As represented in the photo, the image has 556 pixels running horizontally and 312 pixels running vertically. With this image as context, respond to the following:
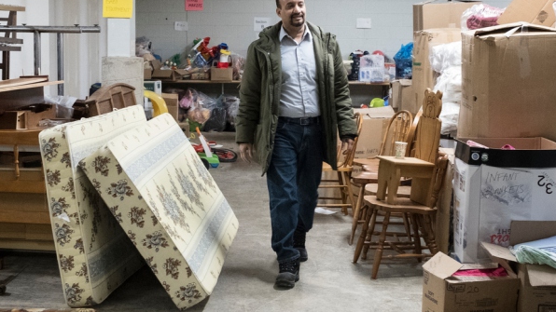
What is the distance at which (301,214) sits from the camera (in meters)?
4.42

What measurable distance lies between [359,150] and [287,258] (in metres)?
2.20

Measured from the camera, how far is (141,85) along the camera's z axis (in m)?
7.90

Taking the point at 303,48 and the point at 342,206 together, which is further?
the point at 342,206

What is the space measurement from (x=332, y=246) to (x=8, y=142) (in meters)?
2.15

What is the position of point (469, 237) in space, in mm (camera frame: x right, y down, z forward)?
(957, 411, 3894)

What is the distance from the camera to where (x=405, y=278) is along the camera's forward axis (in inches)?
171

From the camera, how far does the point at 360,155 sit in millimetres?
6243

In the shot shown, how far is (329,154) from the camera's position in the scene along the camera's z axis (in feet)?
14.0

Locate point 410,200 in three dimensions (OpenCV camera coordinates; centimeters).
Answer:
(77, 26, 449)

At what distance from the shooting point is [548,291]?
354cm

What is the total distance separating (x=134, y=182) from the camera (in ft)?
11.4

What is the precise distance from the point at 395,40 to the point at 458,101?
6.32m

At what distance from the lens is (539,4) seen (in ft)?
16.6

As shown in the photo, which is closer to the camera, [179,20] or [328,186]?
[328,186]

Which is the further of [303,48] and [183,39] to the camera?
[183,39]

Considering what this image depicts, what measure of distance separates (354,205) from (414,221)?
3.06 feet

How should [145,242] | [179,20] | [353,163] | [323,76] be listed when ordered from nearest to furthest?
1. [145,242]
2. [323,76]
3. [353,163]
4. [179,20]

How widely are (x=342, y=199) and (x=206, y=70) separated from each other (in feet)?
17.9

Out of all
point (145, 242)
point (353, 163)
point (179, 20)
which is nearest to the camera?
point (145, 242)

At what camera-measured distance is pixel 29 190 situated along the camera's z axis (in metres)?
4.12

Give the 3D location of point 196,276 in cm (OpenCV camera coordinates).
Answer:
(-39, 57, 361)

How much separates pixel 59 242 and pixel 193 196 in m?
0.93
